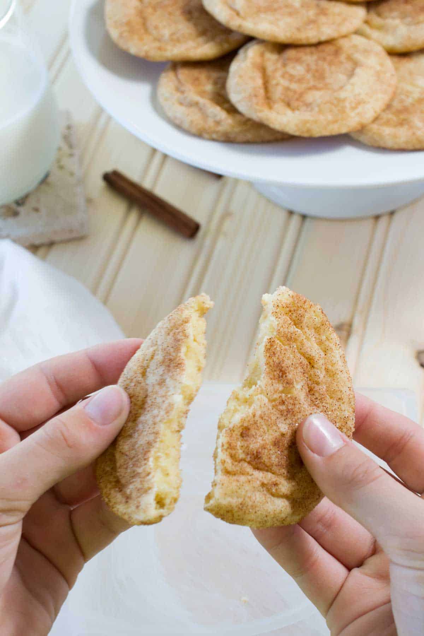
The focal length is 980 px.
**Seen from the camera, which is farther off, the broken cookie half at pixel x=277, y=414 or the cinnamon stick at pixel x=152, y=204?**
cinnamon stick

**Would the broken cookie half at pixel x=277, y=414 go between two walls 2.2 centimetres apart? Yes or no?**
No.

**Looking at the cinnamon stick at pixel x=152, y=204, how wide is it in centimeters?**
0.9

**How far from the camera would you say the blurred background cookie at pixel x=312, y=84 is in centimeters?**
45.4

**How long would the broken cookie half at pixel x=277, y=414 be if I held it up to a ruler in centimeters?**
8.4

